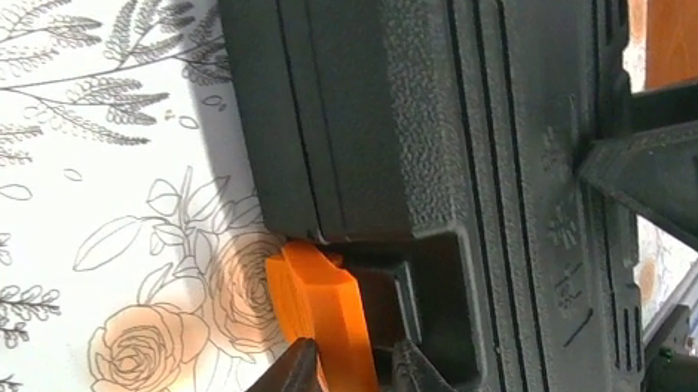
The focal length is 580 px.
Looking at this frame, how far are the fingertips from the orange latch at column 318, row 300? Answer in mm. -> 17mm.
